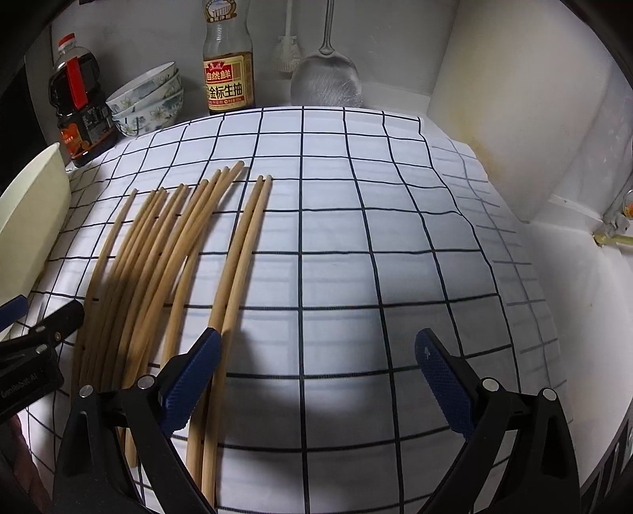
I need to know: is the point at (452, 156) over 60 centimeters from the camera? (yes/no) no
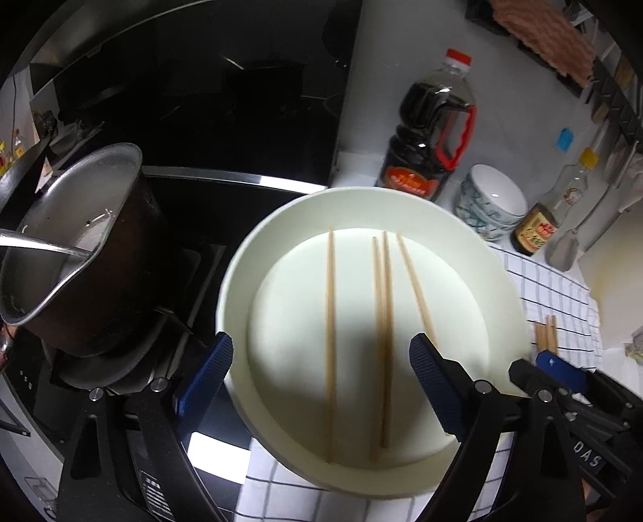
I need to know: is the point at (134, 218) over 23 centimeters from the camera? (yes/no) no
